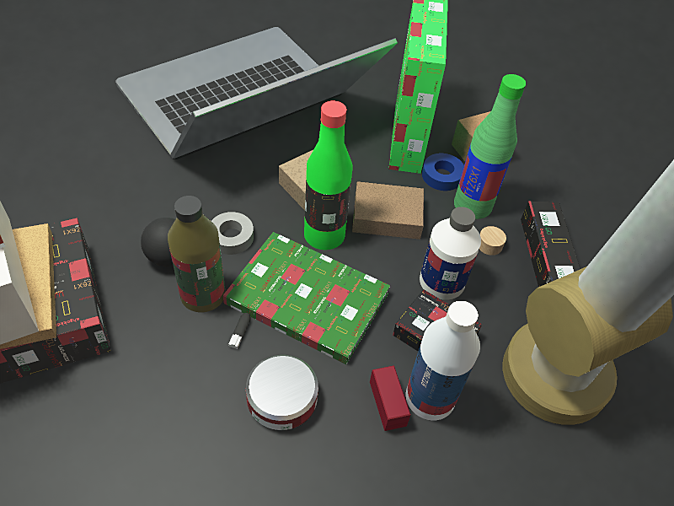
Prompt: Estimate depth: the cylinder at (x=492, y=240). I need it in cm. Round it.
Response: 94 centimetres

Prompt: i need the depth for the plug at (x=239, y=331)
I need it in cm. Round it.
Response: 84 centimetres

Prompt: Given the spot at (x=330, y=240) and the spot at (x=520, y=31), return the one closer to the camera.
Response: The spot at (x=330, y=240)

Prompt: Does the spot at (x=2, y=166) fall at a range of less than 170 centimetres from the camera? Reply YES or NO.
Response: YES

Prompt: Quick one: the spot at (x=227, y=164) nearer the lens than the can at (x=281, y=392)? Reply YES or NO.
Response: NO

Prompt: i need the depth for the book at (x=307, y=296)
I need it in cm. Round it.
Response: 87 centimetres

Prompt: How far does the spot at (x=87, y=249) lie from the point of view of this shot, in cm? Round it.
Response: 89 centimetres

